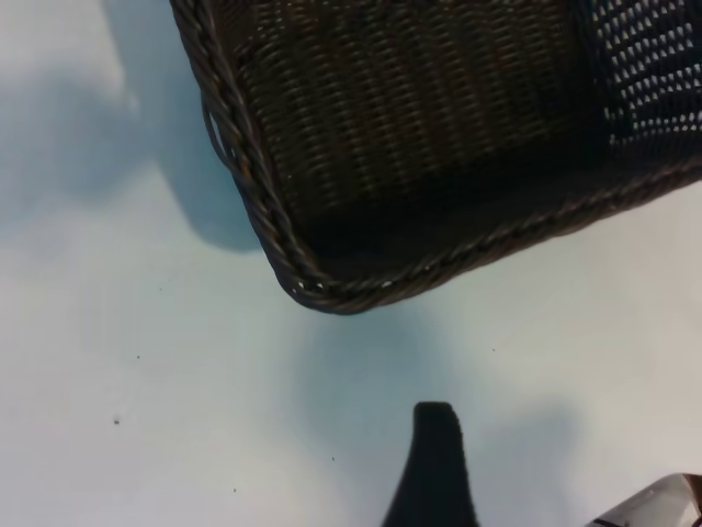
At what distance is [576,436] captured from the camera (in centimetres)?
38.7

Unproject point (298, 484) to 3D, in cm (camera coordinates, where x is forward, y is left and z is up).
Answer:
(33.3, 3.5, -13.8)

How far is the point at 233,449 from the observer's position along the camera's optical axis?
0.324 meters

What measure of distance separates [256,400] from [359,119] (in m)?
0.178

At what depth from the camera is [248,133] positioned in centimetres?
25.4

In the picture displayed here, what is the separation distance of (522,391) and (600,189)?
0.152m

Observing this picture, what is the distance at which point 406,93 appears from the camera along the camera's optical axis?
356 mm

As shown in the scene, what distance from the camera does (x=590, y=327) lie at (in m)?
0.397

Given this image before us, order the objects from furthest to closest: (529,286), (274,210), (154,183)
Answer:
(529,286), (154,183), (274,210)

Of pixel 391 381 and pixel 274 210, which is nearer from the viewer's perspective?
pixel 274 210

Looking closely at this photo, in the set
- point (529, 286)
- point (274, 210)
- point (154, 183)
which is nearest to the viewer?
point (274, 210)

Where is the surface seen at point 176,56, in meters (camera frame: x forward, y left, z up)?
(0.331, 0.106, 0.111)

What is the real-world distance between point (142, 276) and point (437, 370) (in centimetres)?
18.7

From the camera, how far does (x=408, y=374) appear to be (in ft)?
1.172

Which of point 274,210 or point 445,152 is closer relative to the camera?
point 274,210

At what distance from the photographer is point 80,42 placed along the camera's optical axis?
0.317 meters

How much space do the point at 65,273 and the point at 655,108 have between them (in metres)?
0.360

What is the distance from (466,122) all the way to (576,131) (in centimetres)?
7.8

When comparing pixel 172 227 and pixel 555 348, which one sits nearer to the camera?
pixel 172 227

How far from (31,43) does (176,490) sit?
25.5cm

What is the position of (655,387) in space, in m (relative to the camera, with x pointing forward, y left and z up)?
(0.408, -0.211, -0.099)

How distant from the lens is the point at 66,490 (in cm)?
29.9

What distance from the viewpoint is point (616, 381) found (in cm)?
40.0
